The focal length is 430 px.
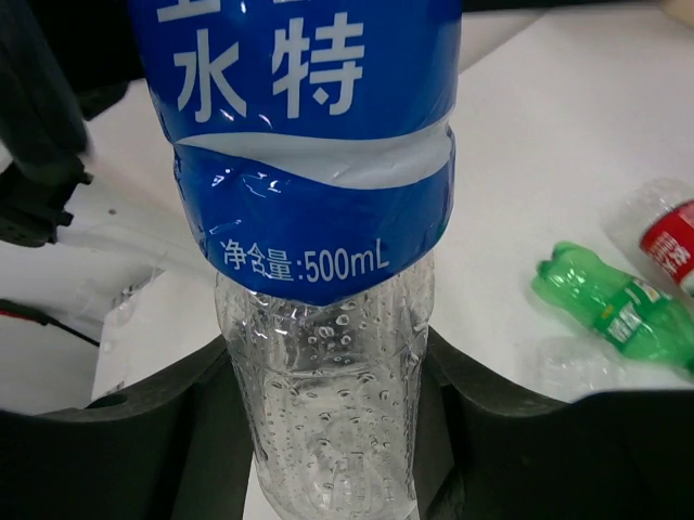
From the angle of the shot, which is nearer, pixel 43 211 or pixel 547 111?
pixel 43 211

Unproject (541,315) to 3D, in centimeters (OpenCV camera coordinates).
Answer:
(19.5, 5.3, 43.1)

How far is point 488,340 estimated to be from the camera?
1.482ft

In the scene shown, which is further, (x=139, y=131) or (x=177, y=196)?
(x=177, y=196)

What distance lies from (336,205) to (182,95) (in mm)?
32

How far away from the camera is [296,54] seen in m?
0.065

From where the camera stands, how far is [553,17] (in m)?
0.603

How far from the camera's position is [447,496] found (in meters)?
0.071

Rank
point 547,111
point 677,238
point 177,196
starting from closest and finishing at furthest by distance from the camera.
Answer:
point 677,238 < point 547,111 < point 177,196

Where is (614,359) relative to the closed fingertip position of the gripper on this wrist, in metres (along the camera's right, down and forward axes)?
(0.242, 0.067, 0.230)

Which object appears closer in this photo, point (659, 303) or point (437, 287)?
point (659, 303)

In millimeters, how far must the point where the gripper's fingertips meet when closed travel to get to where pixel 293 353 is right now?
49

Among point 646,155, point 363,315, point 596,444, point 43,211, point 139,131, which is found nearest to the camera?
point 596,444

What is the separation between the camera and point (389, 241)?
8.6cm

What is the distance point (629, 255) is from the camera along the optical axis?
1.345ft

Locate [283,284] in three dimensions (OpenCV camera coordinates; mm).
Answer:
(-13, 4, 88)

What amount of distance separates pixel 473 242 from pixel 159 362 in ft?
1.948

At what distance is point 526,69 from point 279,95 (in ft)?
2.057

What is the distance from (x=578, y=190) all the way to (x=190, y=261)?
1.411 ft

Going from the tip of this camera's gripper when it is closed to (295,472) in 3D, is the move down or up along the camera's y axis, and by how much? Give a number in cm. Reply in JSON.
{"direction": "down", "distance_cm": 4.0}

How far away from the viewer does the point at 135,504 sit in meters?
0.061

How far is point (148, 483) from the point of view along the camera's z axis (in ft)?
0.198

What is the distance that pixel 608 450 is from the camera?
3.2 centimetres

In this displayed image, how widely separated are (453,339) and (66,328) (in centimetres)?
99.8

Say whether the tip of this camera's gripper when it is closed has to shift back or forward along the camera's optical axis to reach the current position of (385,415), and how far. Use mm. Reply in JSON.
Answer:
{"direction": "back", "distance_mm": 35}

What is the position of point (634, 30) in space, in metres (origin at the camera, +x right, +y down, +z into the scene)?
(0.349, -0.284, 0.518)

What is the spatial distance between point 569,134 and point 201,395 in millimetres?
544
